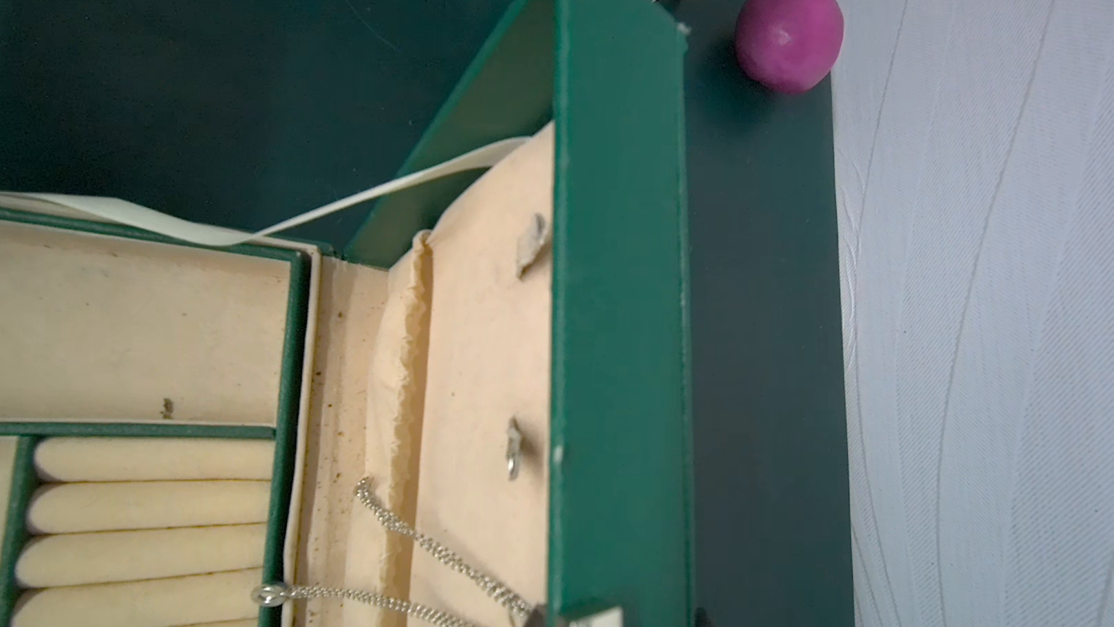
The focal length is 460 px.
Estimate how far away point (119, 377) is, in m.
0.17
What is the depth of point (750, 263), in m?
0.39
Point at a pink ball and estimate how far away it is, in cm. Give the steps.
Position in the image: (790, 22)
Edges: (735, 32), (842, 32)
Apparent span = 842 − 735 = 107 px
Actual span ≈ 8.0 cm
Distance from the camera = focal length × actual span / apparent span = 460 × 8.0 / 107 = 34.4 cm
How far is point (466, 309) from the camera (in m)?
0.14
